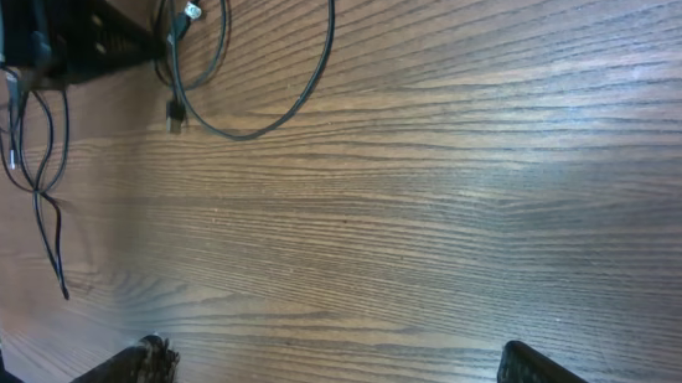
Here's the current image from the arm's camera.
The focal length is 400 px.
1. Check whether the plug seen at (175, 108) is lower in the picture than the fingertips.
No.
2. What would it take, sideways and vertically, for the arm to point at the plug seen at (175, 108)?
Go 15.9 cm to the left and 0.4 cm up.
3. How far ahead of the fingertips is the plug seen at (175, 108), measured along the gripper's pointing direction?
31.2 cm more.
